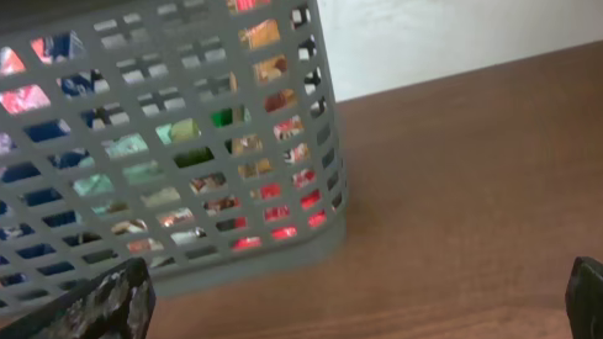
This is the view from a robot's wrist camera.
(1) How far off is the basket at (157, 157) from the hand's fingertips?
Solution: Straight-line range from the fingertips to the basket: 224 mm.
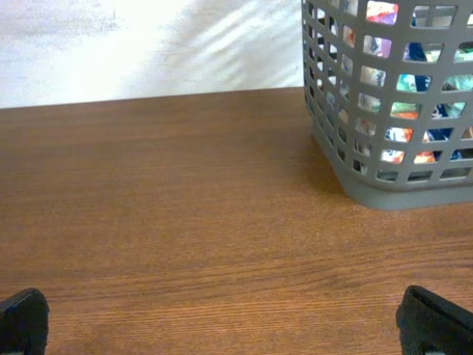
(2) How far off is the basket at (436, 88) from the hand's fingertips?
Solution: Straight-line range from the fingertips to the basket: 236 mm.
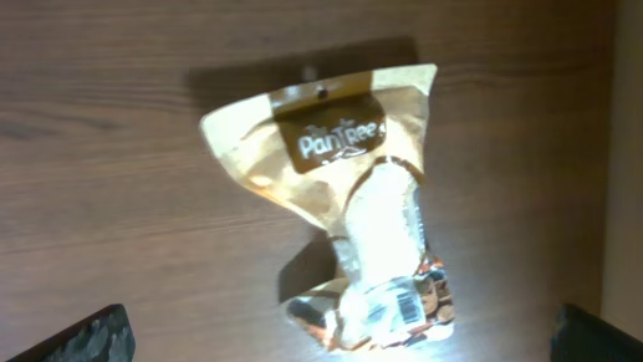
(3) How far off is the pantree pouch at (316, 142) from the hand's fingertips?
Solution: Straight-line range from the fingertips to the pantree pouch: 171 mm.
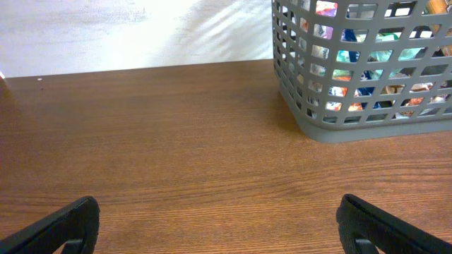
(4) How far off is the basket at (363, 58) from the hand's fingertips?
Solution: Straight-line range from the fingertips to the basket: 235 mm.
